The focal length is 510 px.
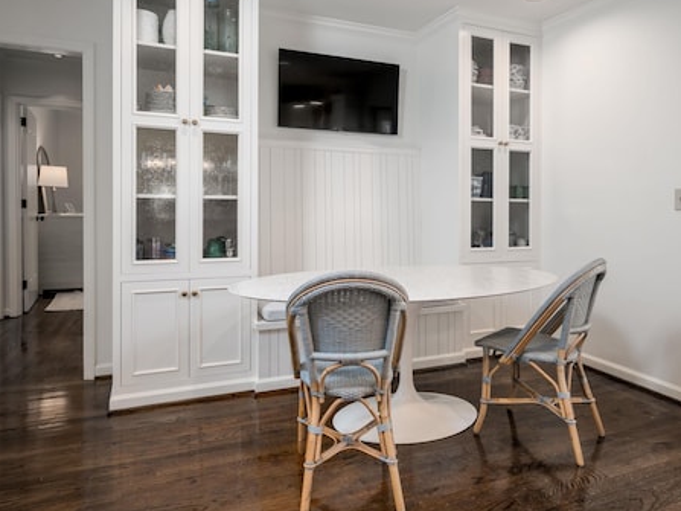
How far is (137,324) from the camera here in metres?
2.94

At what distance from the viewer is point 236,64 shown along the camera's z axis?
3033mm

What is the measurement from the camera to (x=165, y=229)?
2.99 m

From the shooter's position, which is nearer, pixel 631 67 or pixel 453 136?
pixel 631 67

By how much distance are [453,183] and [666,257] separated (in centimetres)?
144

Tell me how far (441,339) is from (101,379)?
2.29m

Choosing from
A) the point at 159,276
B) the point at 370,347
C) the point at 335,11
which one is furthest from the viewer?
the point at 335,11

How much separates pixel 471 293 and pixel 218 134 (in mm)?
1790

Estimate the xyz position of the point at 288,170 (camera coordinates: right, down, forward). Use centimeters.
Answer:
(-36, -61, 364)

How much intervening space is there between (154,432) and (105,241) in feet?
4.48

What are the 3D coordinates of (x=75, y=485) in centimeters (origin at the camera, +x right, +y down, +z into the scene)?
(-105, 91, 215)

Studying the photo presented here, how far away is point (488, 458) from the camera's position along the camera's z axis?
2265 mm

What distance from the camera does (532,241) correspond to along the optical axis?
12.7 ft

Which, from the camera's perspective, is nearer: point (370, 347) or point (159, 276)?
point (370, 347)

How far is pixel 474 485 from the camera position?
6.73 feet

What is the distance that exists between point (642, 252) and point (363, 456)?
2.16 meters

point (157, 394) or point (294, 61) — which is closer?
point (157, 394)

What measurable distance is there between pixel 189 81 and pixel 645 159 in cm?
279

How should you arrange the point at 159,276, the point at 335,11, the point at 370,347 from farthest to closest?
the point at 335,11 → the point at 159,276 → the point at 370,347

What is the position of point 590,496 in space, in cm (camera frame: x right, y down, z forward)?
(97, 93, 195)

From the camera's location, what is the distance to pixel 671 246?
9.50 feet

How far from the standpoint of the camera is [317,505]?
195cm

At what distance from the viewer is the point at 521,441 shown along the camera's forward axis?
2.41m
